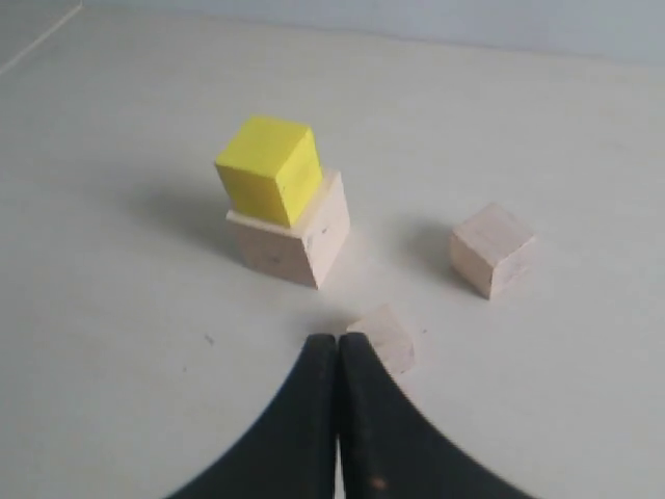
- Along the viewing direction, how far away is the yellow cube seen at column 268, row 168?
- 39.9 cm.
- Does the yellow cube seen at column 268, row 168 fit in 4.3 cm of space side to side?
- No.
- For my lab report, what is the width of the small cube seen at column 493, row 243?
- 6.8 cm.
